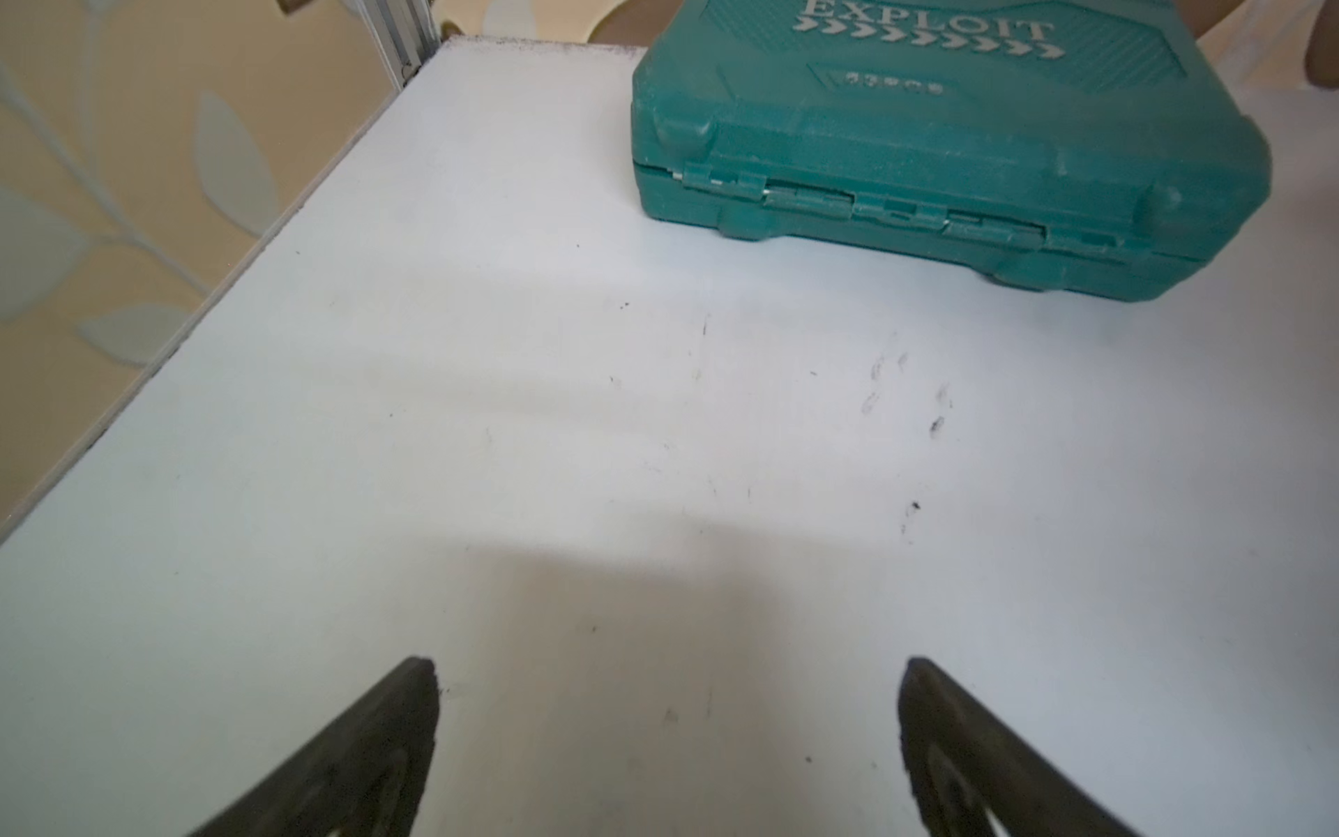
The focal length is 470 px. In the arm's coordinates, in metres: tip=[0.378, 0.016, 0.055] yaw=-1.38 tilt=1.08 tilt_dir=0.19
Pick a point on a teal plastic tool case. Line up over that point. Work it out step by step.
Teal plastic tool case: at (941, 146)
Where the gripper would land: (667, 704)
Offset right in the picture ≈ 0.102 m
Offset up in the picture ≈ 0.165 m
Picture right, in the arm's axes = (cos(yaw), sin(yaw)) = (cos(-1.38), sin(-1.38)) = (0.190, -0.982)
Picture up, in the arm's axes = (-sin(yaw), cos(yaw)) = (0.982, 0.190)
Move = offset right * picture right + offset up * picture up = 0.102 * (0.190, -0.982) + 0.165 * (0.982, 0.190) = (0.181, -0.069) m
Target = tip + move = (0.378, 0.016) + (0.181, -0.069) = (0.559, -0.053) m
Length of the move = sqrt(0.181^2 + (-0.069)^2) = 0.194 m
Already lined up (within 0.02 m)? 0.194 >= 0.02, so no
